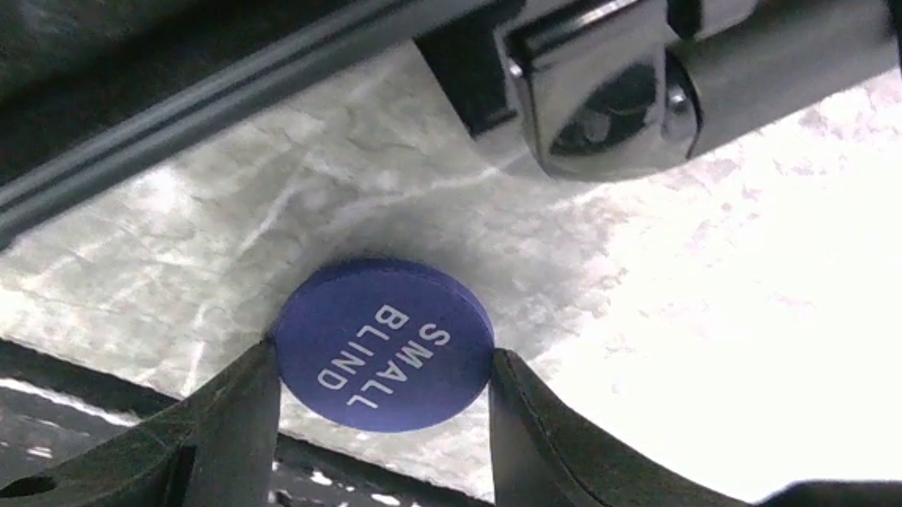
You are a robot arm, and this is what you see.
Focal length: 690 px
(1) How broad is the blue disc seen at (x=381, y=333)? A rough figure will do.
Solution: 0.05m.
